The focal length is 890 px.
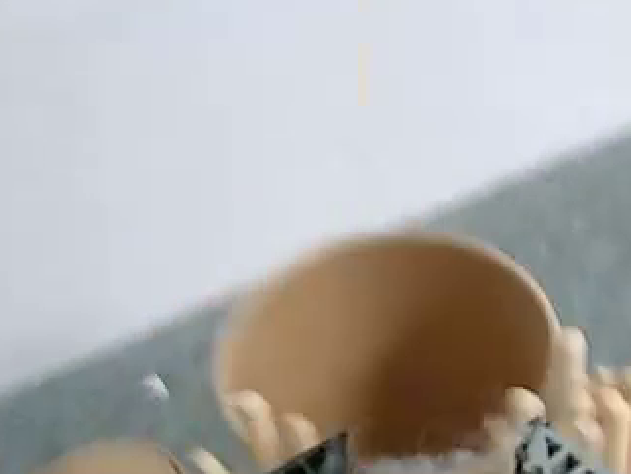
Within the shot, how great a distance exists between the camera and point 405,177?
50.9 cm

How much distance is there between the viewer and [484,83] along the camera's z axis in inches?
19.65

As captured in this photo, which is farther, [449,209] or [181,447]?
[449,209]

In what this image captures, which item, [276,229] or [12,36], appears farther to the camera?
[276,229]

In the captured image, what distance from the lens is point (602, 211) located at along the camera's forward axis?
49.9 cm

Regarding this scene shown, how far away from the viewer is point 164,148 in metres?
0.444

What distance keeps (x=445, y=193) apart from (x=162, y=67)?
18.5 cm

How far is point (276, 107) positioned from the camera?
456 millimetres

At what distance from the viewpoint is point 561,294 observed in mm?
451

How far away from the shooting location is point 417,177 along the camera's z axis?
512 mm

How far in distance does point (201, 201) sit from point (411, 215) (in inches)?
5.08

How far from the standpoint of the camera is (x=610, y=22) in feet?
1.684

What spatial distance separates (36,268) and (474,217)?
24.1 cm

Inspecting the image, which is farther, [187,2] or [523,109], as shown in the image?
[523,109]

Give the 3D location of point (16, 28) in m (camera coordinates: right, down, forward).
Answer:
(-0.123, -0.086, 0.394)

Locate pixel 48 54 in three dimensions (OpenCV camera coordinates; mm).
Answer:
(-114, -77, 403)

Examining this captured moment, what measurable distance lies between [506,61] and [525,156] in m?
0.065

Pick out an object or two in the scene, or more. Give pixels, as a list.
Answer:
- cup [392, 339]
